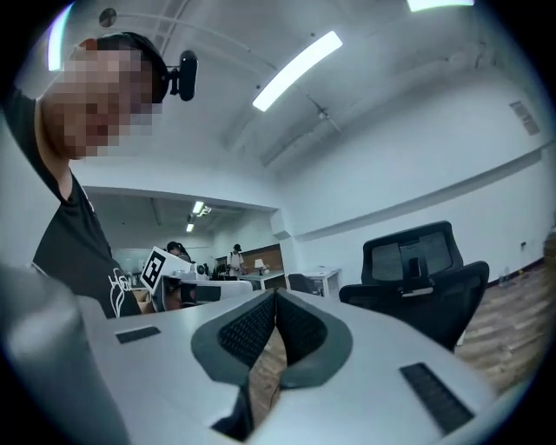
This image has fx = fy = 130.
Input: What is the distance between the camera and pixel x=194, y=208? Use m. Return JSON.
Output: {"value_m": 3.45}
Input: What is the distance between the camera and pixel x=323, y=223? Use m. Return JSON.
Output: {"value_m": 2.19}
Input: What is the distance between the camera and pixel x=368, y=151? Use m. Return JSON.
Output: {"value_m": 1.61}
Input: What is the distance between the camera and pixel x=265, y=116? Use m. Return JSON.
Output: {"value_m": 1.81}
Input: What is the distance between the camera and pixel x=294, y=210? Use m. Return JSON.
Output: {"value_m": 2.65}
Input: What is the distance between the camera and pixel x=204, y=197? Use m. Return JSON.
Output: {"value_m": 1.85}
